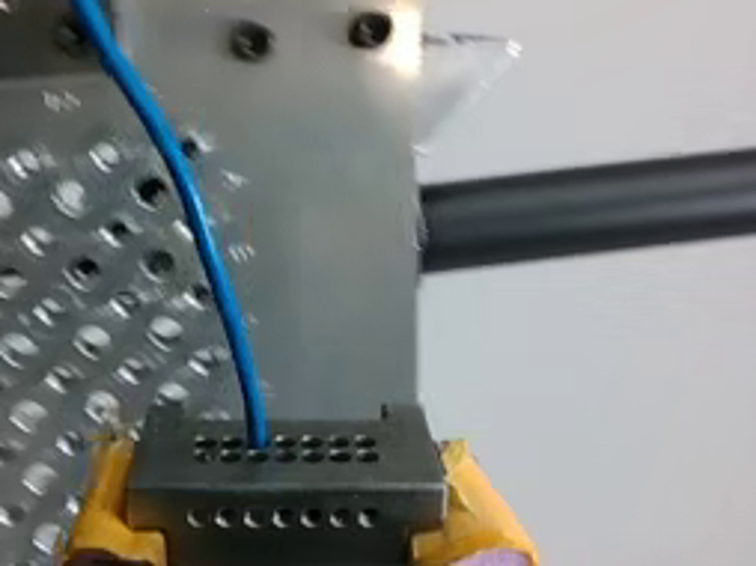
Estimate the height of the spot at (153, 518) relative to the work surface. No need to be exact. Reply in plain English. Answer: Its height is 171 mm.
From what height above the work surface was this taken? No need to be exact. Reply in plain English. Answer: It's 274 mm up.
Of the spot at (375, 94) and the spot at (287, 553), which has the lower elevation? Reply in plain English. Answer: The spot at (375, 94) is lower.
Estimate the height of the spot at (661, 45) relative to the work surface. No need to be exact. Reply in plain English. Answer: Its height is 0 mm.
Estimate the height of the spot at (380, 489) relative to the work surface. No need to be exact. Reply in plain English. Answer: Its height is 177 mm.
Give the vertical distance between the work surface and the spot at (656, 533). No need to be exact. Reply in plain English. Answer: Its height is 0 mm.
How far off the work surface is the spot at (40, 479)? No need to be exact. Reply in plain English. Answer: Its height is 39 mm.
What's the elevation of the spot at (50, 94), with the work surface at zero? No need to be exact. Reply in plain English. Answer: Its height is 40 mm.
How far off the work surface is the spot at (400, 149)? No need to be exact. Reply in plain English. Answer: Its height is 39 mm.
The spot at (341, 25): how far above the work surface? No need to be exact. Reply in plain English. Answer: It's 39 mm up.
